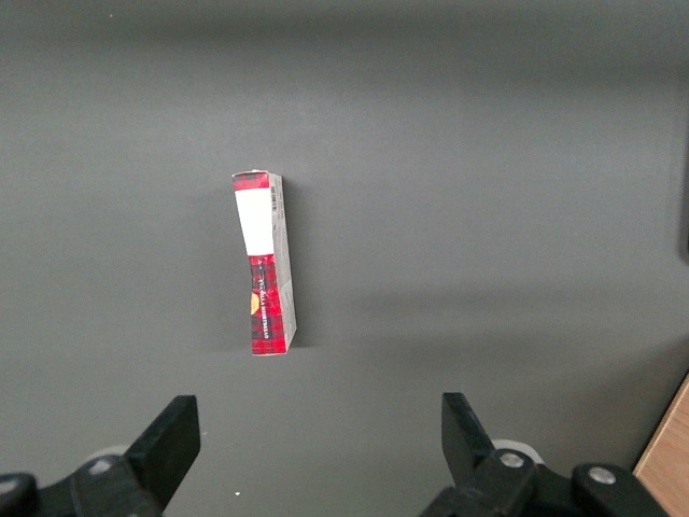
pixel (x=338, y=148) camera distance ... 508 millimetres
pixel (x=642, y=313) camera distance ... 549 millimetres
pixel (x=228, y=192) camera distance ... 530 millimetres
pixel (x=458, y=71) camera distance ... 491 millimetres
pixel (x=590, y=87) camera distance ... 496 millimetres
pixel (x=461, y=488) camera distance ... 85 millimetres
